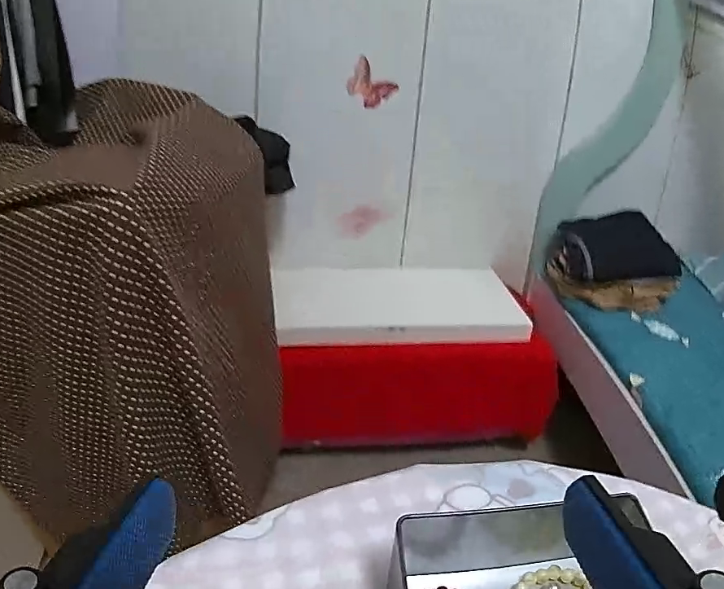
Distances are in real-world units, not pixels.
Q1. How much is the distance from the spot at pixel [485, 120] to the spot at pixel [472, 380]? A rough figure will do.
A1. Approx. 647 mm

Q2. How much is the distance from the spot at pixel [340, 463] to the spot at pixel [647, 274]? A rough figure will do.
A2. Approx. 918 mm

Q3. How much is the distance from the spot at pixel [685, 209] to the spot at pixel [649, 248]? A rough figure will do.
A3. Approx. 384 mm

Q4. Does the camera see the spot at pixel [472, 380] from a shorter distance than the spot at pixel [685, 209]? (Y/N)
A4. Y

